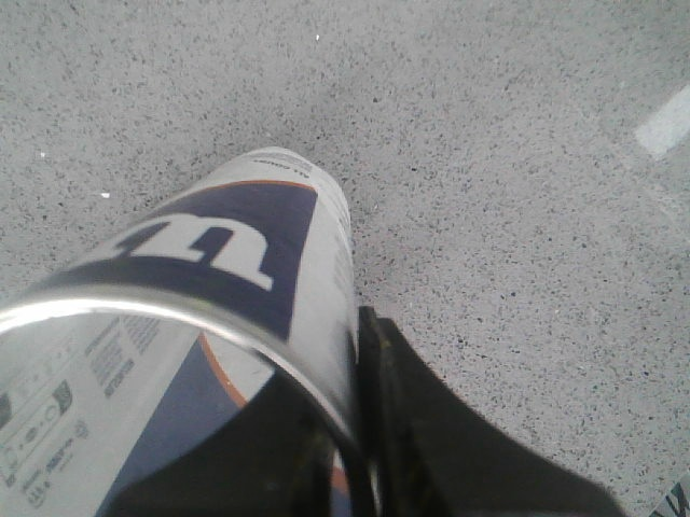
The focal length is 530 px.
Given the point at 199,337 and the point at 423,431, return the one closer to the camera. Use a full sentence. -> For the point at 199,337 versus the point at 423,431, closer to the camera is the point at 423,431.
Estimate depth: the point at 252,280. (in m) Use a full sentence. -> From the look of it, the point at 252,280 is 0.100 metres from the camera.
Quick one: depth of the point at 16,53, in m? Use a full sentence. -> The estimated depth of the point at 16,53 from the camera is 0.301 metres.
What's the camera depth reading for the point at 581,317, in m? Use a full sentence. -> From the look of it, the point at 581,317 is 0.320 metres from the camera.
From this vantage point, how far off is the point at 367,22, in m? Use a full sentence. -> The distance between the camera and the point at 367,22 comes out to 0.335 metres.
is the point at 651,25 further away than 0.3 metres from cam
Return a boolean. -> true
